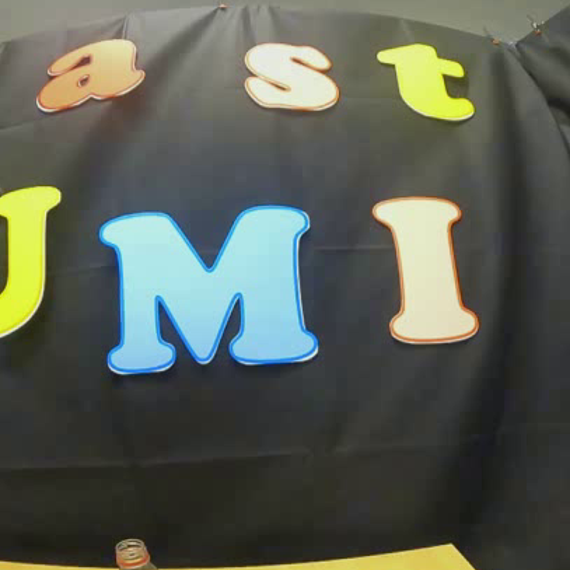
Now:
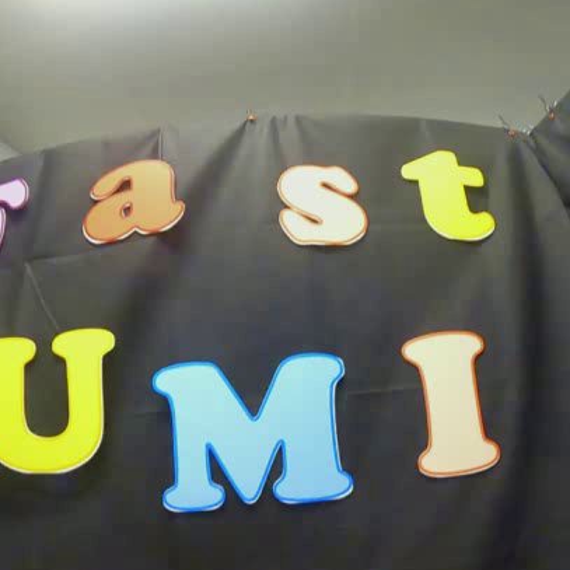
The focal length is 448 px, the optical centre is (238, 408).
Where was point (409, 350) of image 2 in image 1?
[381, 211]
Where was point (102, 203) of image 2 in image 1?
[59, 78]
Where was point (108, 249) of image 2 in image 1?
[61, 116]
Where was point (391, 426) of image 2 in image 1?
[360, 286]
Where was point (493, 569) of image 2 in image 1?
[472, 456]
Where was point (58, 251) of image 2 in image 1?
[8, 122]
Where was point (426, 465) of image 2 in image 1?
[398, 330]
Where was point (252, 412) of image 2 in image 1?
[208, 263]
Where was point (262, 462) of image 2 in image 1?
[217, 318]
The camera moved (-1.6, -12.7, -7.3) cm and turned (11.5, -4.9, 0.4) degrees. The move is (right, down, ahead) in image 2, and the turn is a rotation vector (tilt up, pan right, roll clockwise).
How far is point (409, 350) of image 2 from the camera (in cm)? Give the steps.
Same point in image 1: (381, 211)
Lens distortion: too large to triangulate
Depth by eye ≈ 80.5 cm
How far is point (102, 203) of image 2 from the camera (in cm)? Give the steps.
Same point in image 1: (59, 78)
Lens distortion: too large to triangulate
Depth by eye ≈ 87.5 cm
